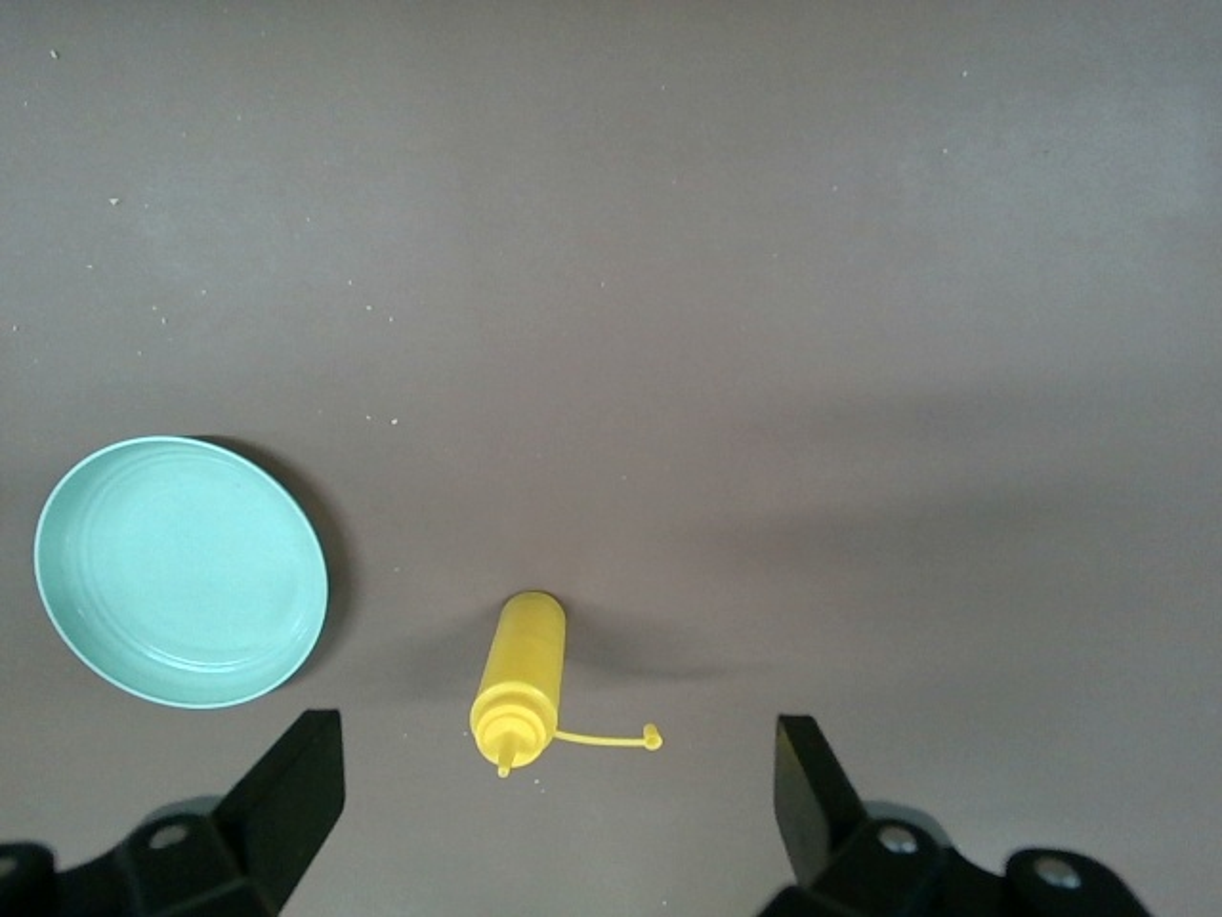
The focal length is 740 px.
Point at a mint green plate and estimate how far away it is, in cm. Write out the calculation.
Location: (180, 568)
Opposite edges: (37, 573), (325, 573)
Size in pixels = 325 - 37 = 288 px
Actual size ≈ 19.7 cm
Distance from the camera = focal length · actual size / size in pixels = 740 · 19.7 / 288 = 50.6 cm
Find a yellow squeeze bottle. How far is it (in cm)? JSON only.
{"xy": [516, 711], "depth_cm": 37.1}
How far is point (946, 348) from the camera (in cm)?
49.5
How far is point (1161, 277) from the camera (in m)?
0.49
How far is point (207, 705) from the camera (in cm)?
52.5
